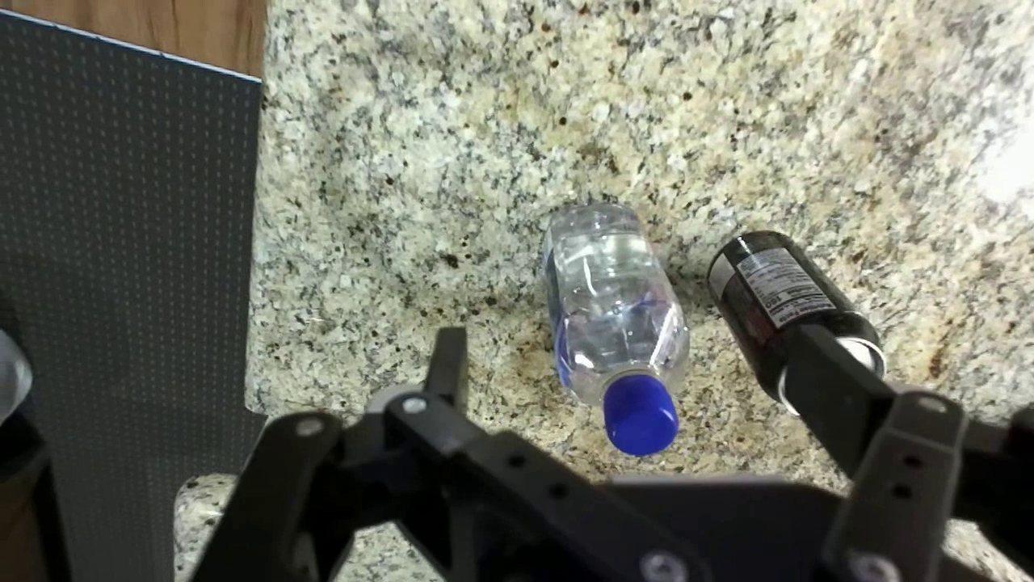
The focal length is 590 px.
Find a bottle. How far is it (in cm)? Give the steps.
Location: (617, 314)
Edge pixels: (553, 338), (685, 321)
Span in pixels = sqrt((685 - 553)**2 + (338 - 321)**2) = 133 px
Real span ~ 6.2 cm
Distance from the camera = focal length * real span / span in pixels = 590 * 6.2 / 133 = 27.5 cm
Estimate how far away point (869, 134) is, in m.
0.365
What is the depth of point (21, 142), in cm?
122.3
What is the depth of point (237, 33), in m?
1.125
